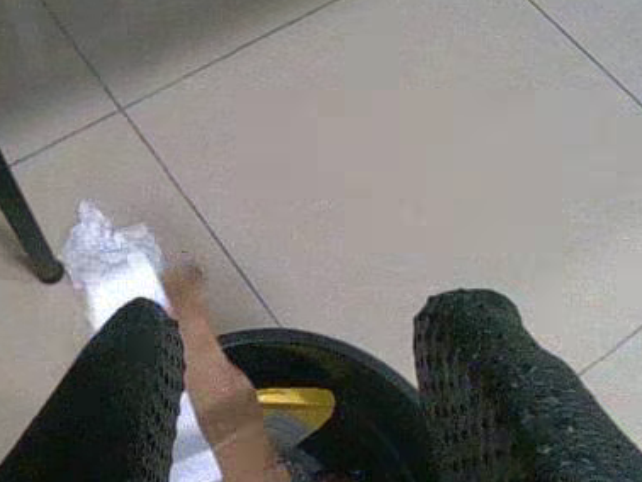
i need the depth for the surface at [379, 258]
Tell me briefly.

I'd say 76cm.

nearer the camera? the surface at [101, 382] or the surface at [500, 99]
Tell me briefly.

I'd say the surface at [101, 382].

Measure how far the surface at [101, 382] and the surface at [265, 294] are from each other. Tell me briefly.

About 66cm, straight-line.

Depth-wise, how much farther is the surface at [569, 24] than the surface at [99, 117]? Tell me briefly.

Estimated 13cm.

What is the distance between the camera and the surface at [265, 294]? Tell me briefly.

Its depth is about 73cm.

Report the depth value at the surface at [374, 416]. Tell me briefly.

Looks like 50cm.

